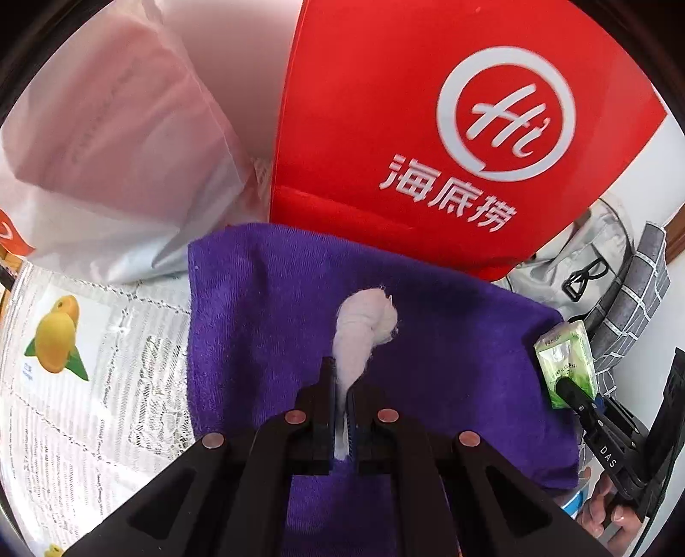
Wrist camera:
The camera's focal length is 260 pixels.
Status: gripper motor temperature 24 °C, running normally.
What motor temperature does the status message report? The status message reports a motor temperature of 24 °C.
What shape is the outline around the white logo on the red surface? The outline around the logo is a circle.
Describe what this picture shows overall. A black gripper holds a twisted piece of pale cloth above a purple towel on a printed tablecloth. A red bag with a white logo and a pale plastic bag stand behind the towel. On the right, a hand is holding a second black gripper next to a green and white packet.
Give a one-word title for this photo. Gripping
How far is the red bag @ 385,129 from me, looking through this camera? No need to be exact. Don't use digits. eleven centimetres
